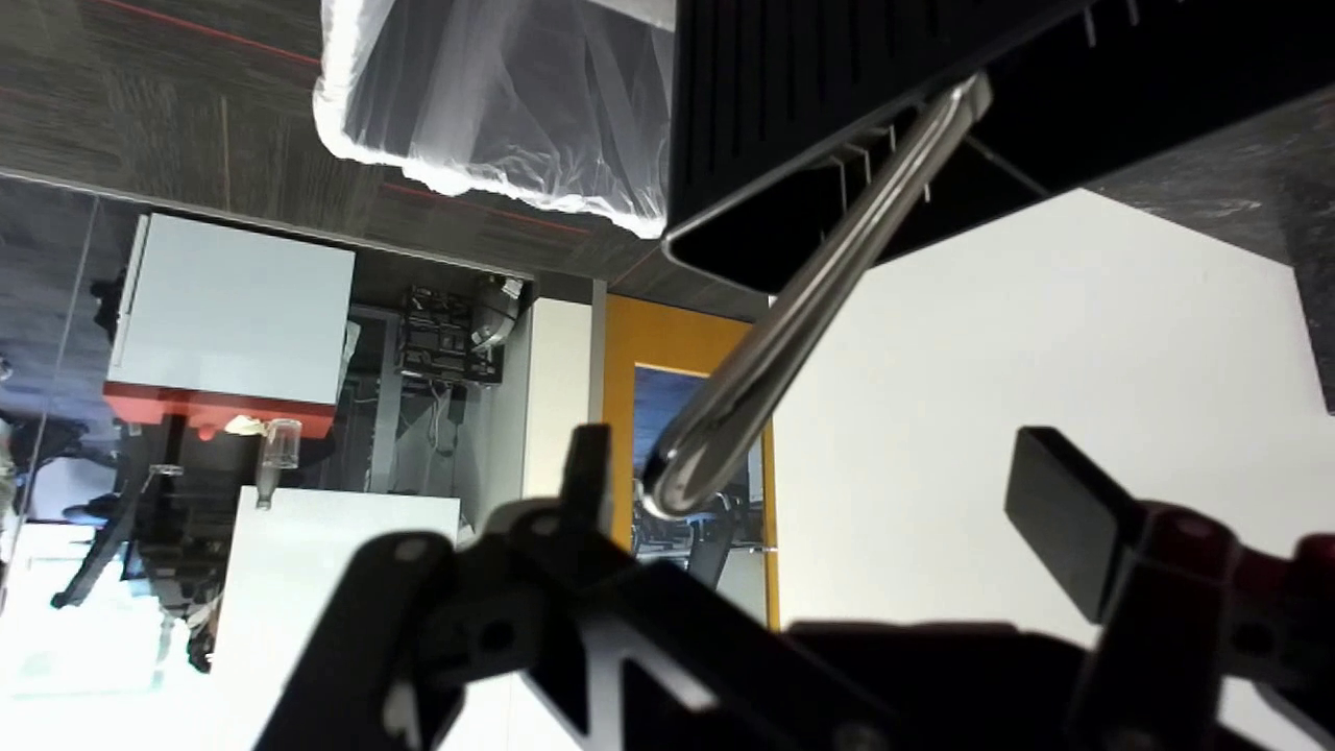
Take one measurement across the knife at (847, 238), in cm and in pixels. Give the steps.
True span ≈ 11.1 cm
Edges: (656, 515), (954, 85)
Span in the image = √((954 − 656)² + (515 − 85)²) = 523 px
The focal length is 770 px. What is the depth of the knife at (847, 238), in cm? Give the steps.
Distance from the camera = focal length × true span / span in the image = 770 × 11.1 / 523 = 16.3 cm
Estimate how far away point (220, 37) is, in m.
1.616
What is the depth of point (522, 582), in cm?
11.0
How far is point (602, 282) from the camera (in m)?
2.826
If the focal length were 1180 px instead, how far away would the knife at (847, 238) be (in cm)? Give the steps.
Distance from the camera = focal length × true span / span in the image = 1180 × 11.1 / 523 = 25.0 cm
